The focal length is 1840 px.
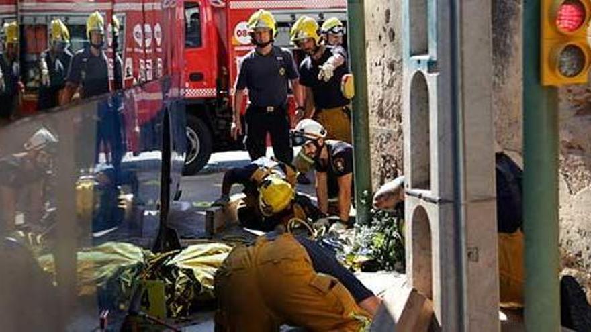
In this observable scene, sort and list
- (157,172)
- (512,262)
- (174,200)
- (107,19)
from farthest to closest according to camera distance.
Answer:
(174,200)
(157,172)
(512,262)
(107,19)

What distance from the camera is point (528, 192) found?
6697 millimetres

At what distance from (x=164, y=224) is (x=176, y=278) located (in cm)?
269

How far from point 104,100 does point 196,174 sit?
55.0 feet

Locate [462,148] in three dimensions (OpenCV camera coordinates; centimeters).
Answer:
(62, -6, 678)

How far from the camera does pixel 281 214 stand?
14578mm

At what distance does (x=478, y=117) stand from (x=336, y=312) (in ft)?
6.74

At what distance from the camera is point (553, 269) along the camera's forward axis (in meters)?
6.73

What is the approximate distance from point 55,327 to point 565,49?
82.2 inches

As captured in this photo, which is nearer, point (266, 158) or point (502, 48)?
point (502, 48)

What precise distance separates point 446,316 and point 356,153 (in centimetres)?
823

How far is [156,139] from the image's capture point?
11.7 metres

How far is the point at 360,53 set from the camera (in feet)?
50.0

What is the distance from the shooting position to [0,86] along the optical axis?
4655 mm

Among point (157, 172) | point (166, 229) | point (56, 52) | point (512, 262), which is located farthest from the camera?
point (166, 229)

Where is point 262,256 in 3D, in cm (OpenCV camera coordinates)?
(-15, 43, 865)

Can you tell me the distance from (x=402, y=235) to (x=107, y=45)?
5390mm

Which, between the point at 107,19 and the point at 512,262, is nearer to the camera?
the point at 107,19

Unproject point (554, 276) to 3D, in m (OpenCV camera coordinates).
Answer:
(0.95, 0.41, 6.72)

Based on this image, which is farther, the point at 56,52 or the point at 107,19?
the point at 107,19

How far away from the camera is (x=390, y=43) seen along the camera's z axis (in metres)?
14.5

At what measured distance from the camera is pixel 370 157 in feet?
50.0

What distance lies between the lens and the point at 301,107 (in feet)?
63.1
